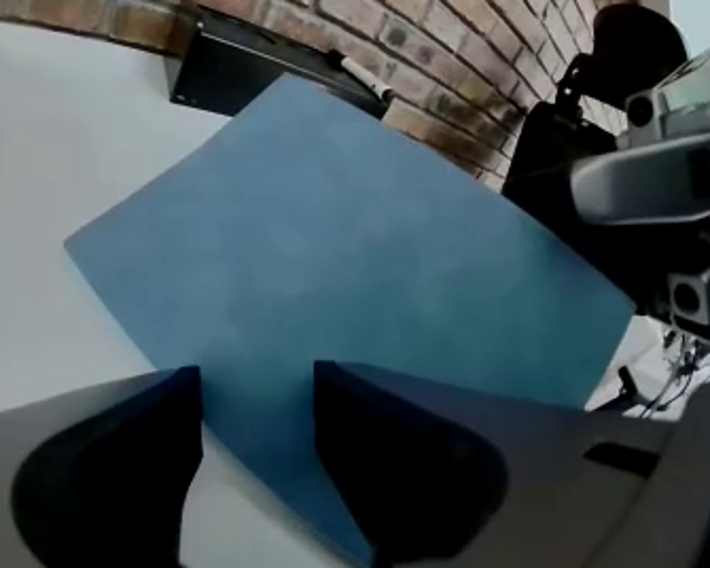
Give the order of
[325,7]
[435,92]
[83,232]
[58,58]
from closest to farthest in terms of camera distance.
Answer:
[83,232], [58,58], [325,7], [435,92]

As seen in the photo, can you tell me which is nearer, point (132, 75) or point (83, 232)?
point (83, 232)

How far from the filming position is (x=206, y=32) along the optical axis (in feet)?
0.610

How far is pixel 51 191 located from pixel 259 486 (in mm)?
163

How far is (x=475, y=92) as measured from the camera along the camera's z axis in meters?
0.613

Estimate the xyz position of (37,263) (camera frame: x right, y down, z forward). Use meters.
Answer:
(-0.125, -0.001, 0.089)

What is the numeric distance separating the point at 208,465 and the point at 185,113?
0.259 meters

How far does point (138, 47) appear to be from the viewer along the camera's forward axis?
25.1cm

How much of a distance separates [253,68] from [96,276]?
229 mm

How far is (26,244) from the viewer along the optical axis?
0.291ft

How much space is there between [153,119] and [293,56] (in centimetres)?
17.2

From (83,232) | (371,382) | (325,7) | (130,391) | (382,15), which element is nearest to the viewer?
(130,391)

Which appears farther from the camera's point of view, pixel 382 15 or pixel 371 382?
pixel 382 15

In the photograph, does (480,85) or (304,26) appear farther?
(480,85)

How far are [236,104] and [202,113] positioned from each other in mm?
35

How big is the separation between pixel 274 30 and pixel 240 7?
57 mm

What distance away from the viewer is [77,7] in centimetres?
17.4

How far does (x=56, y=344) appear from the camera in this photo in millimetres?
84

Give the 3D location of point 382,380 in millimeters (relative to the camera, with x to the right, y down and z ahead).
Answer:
(8, 26, 90)

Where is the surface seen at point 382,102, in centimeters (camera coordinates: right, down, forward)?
(4.1, -20.5, 34.2)

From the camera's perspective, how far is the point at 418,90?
1.752ft

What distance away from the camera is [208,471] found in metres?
0.099

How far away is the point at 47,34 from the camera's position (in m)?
0.166
